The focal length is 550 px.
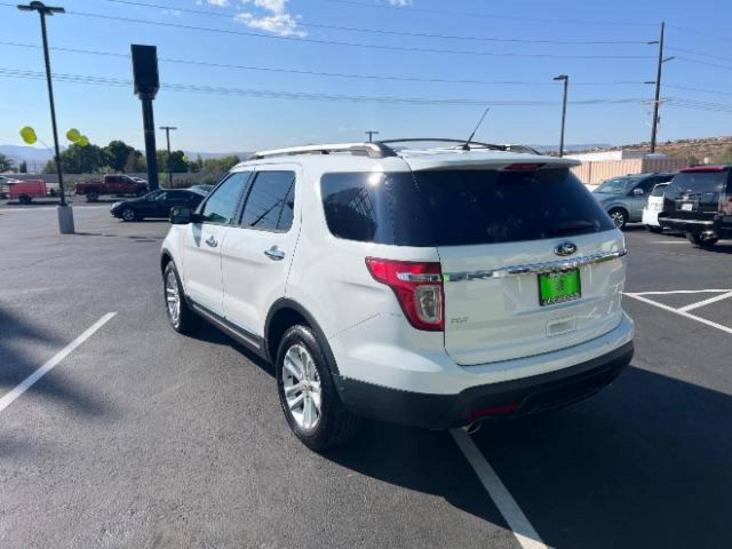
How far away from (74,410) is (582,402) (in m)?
3.76

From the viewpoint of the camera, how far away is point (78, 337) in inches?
231

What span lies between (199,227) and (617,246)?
3.49 metres

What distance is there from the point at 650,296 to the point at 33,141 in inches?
835

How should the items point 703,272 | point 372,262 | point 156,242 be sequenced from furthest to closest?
point 156,242
point 703,272
point 372,262

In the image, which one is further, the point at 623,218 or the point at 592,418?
the point at 623,218

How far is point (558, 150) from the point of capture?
36.7m

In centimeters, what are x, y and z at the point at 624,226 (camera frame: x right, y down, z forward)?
(793, -147, 1689)

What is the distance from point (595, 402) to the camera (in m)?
4.12

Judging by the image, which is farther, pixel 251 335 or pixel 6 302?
pixel 6 302

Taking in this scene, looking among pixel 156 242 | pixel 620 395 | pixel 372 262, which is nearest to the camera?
pixel 372 262

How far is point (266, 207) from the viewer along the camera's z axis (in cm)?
392

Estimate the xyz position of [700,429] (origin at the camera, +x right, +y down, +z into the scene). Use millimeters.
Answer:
(2243, 1037, 3689)

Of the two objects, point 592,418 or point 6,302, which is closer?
point 592,418

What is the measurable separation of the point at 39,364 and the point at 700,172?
475 inches

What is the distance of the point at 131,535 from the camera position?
266 centimetres

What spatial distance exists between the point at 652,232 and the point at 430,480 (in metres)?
14.3

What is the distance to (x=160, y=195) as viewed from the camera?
76.5 ft

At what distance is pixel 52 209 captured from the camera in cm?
3359

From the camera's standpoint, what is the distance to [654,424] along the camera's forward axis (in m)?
3.77

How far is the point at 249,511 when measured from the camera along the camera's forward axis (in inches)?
112

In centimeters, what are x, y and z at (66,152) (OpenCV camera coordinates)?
(-4272, -1736, 7850)

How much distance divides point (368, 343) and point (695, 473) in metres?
2.07
